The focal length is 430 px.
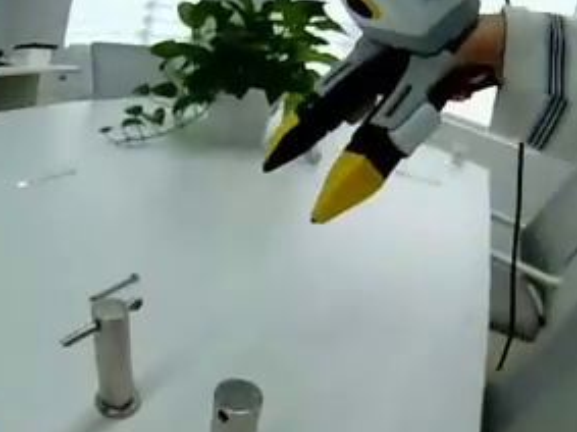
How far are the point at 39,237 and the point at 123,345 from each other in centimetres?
24.6

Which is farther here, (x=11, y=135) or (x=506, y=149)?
(x=506, y=149)

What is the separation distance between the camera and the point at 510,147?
2174mm

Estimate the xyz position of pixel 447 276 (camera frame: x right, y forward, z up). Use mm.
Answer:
(191, 494, -69)

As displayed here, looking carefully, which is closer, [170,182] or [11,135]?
[170,182]

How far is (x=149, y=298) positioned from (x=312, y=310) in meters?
0.13

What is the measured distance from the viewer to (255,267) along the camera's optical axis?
40.6cm

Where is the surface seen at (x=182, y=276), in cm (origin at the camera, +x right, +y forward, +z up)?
(-9.1, 36.3, -4.9)

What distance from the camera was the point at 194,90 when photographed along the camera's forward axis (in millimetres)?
849

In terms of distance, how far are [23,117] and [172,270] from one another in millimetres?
814

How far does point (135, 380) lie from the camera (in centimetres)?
23.6

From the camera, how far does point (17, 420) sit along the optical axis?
0.18 metres

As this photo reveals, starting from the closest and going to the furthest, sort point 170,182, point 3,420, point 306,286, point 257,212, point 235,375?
1. point 3,420
2. point 235,375
3. point 306,286
4. point 257,212
5. point 170,182

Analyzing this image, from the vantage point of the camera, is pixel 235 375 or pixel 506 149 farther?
pixel 506 149

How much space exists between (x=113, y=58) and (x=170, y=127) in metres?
0.61

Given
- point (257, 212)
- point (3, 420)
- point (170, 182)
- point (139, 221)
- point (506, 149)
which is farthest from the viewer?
point (506, 149)

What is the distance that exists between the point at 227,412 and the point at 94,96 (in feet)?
4.54

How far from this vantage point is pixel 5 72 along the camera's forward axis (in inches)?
99.36

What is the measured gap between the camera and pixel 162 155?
0.72 m

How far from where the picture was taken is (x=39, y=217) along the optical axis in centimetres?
41.7

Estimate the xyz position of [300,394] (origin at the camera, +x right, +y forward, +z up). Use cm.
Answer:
(0.7, 25.6, -11.1)

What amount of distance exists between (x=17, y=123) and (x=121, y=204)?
0.59 metres

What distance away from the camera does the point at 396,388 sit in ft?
0.91
